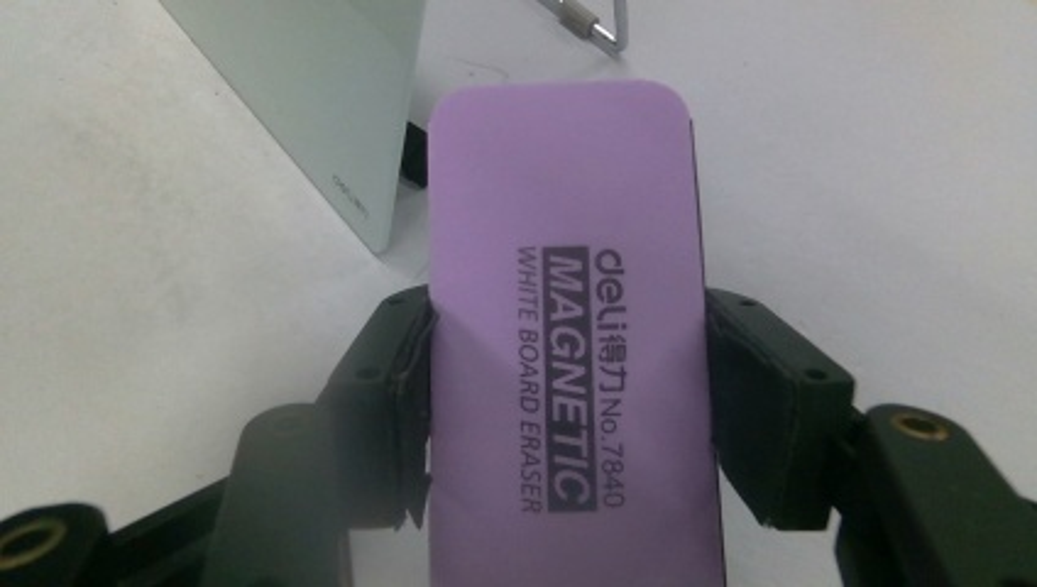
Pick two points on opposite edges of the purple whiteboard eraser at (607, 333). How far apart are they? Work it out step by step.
Real span ≈ 4.2 cm
Endpoints: (436, 333), (705, 333)
Apparent span = 705 − 436 = 269 px
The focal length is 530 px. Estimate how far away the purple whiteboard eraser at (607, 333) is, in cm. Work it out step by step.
Depth = focal length × real span / apparent span = 530 × 4.2 / 269 = 8.3 cm
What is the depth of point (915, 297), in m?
0.186
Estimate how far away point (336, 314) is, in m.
0.183
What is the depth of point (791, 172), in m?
0.209
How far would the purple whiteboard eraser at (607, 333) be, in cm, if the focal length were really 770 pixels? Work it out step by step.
Depth = focal length × real span / apparent span = 770 × 4.2 / 269 = 12.0 cm
